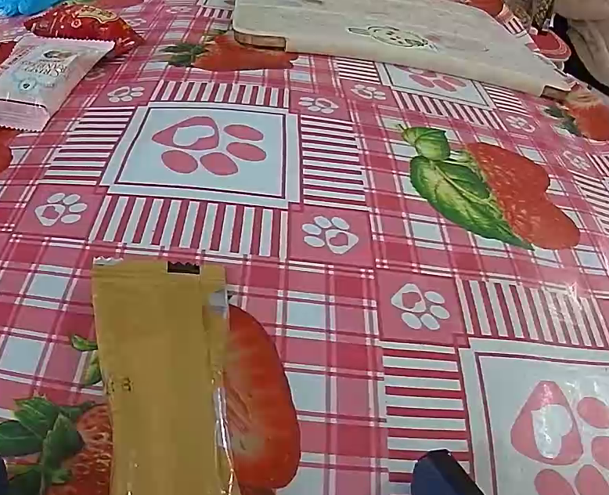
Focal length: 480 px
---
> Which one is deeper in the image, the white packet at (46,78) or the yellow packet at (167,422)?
The white packet.
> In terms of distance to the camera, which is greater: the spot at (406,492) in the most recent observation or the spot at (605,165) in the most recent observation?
The spot at (605,165) in the most recent observation.
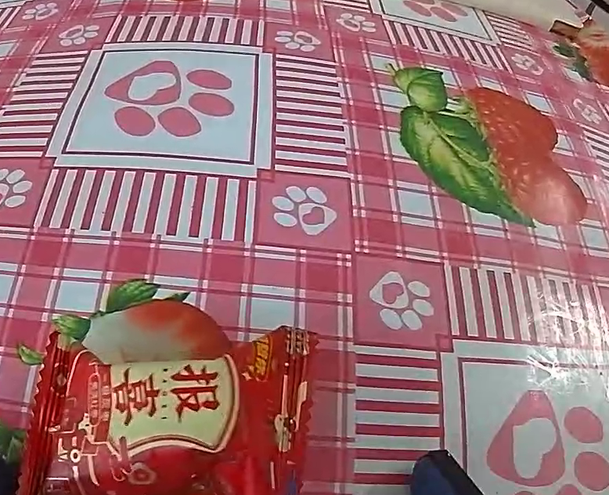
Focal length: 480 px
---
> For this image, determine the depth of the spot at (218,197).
~0.143 meters.
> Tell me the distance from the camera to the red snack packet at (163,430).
~0.078 meters.
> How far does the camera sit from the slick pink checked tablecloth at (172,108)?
~0.161 meters.
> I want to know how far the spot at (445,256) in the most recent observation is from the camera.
~0.147 meters.
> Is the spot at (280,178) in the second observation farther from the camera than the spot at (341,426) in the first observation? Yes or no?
Yes.
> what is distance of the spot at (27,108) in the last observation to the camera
~0.154 meters.
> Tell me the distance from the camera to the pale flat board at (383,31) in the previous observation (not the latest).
~0.308 meters.
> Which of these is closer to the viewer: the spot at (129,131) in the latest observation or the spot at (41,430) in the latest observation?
The spot at (41,430) in the latest observation.
